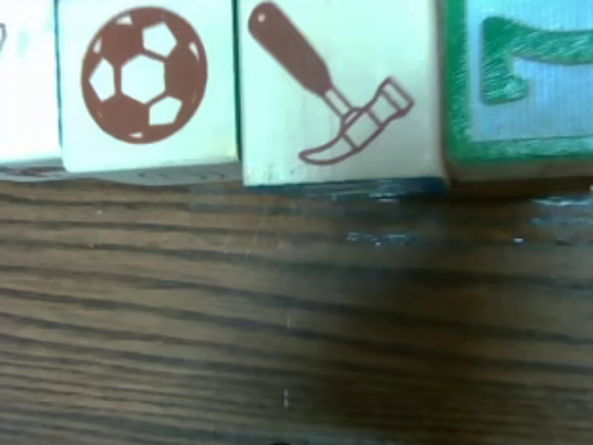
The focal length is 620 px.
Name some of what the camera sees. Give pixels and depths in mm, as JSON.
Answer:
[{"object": "green cube", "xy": [557, 53], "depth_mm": 83}, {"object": "hammer cube", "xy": [332, 76], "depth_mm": 91}, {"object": "football cube", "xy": [144, 71], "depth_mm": 99}]

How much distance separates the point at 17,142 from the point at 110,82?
19 millimetres

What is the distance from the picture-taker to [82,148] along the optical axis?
10.2cm

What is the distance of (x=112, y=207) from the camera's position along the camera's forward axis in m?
0.133

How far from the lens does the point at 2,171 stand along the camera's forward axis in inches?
4.50

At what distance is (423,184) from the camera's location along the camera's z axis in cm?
9.8

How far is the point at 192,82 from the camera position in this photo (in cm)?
9.7

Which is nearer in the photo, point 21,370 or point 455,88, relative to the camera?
point 455,88

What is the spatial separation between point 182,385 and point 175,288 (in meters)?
0.020

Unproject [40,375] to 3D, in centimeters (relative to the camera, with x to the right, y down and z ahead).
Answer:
(-5.6, 3.4, 13.7)

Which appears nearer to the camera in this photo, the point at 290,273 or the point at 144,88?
the point at 144,88

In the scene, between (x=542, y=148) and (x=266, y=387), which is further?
(x=266, y=387)

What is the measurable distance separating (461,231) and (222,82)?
0.051 meters

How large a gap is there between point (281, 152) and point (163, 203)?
46 mm

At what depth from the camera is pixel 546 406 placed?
109 mm

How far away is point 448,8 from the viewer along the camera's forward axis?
0.087 meters

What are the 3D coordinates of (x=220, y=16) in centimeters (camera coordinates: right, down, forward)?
(-1.1, -3.1, 9.6)

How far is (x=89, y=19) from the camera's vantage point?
0.102m
